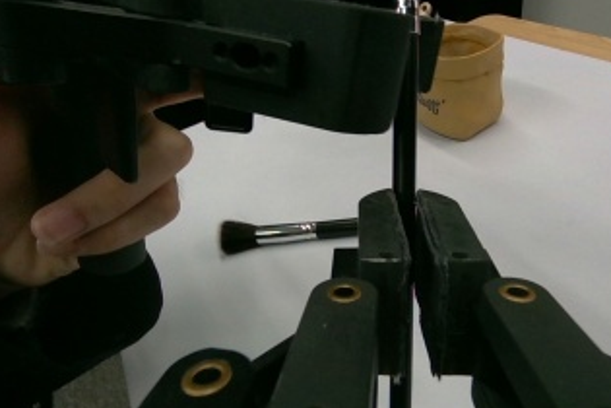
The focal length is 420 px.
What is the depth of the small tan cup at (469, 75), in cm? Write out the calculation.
True size ≈ 9.6 cm
Opposite edges: (450, 136), (486, 27)
Apparent size = sqrt((486 - 450)^2 + (136 - 27)^2) = 115 px
Depth = focal length * true size / apparent size = 420 * 9.6 / 115 = 35.1 cm
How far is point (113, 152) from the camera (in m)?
0.116
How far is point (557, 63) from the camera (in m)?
0.448
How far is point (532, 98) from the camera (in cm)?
40.4
